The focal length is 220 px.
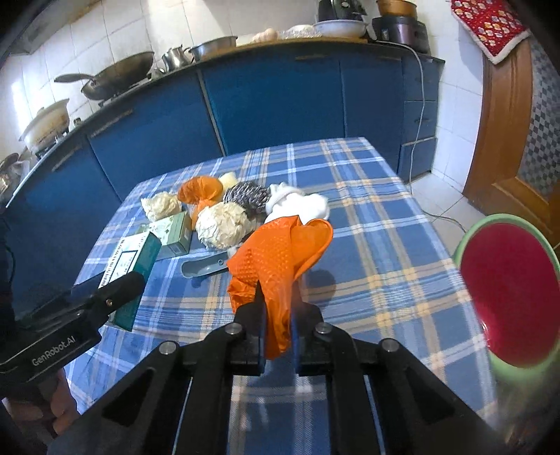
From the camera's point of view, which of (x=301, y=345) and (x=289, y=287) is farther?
(x=289, y=287)

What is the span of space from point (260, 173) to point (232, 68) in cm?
39.3

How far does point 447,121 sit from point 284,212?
1.341 meters

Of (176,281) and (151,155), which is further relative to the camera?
(151,155)

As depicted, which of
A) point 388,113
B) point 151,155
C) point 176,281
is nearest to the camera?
point 176,281

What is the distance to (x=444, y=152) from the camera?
0.984 metres

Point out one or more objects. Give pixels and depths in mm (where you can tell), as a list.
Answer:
- steel scourer [247,196]: 246 mm
- orange glove [277,252]: 121 mm
- grey-blue scoop [207,268]: 221 mm
- red liner [508,298]
- checked tablecloth [368,210]: 241 mm

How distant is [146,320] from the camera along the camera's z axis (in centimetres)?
18.9

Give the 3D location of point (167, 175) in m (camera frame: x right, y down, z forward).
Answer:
(-0.262, -0.133, 0.451)

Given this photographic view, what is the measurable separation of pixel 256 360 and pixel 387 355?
4.6 centimetres

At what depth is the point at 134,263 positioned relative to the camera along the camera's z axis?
0.145 meters

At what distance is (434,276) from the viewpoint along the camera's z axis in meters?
0.161

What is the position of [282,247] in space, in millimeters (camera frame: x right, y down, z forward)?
(3, 9, 122)

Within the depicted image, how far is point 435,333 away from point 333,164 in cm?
28.5

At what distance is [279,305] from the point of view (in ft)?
0.323

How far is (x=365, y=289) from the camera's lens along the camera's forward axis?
17.2 cm

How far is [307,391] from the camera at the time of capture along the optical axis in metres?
0.123

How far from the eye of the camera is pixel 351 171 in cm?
30.7
